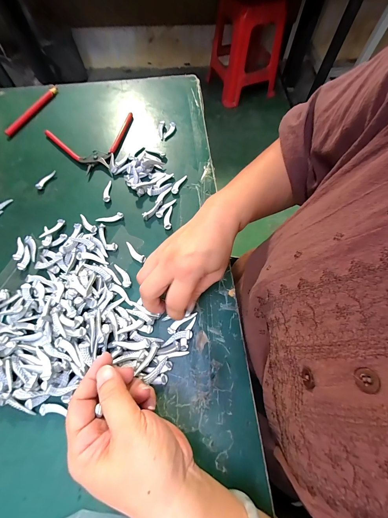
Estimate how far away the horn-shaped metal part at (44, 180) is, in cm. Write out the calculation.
Edge pixels: (36, 189), (55, 171)
Actual span parallel to the image plane ≈ 4.1 cm
Span in the image = √((55 − 36)² + (189 − 171)²) = 26 px
Focal length ≈ 220 px
Depth = focal length × actual span / span in the image = 220 × 4.1 / 26 = 34.7 cm
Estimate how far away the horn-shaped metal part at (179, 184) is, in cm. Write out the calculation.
Edge pixels: (185, 175), (173, 194)
Actual span parallel to the image plane ≈ 3.5 cm
Span in the image = √((185 − 173)² + (194 − 175)²) = 22 px
Depth = focal length × actual span / span in the image = 220 × 3.5 / 22 = 35.0 cm
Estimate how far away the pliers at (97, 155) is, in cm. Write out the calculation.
Edge pixels: (45, 135), (133, 117)
Actual span parallel to the image plane ≈ 15.5 cm
Span in the image = √((133 − 45)² + (135 − 117)²) = 90 px
Depth = focal length × actual span / span in the image = 220 × 15.5 / 90 = 37.9 cm
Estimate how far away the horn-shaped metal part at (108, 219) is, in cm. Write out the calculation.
Edge pixels: (96, 221), (123, 213)
Actual span parallel to the image plane ≈ 4.0 cm
Span in the image = √((123 − 96)² + (221 − 213)²) = 28 px
Depth = focal length × actual span / span in the image = 220 × 4.0 / 28 = 31.4 cm
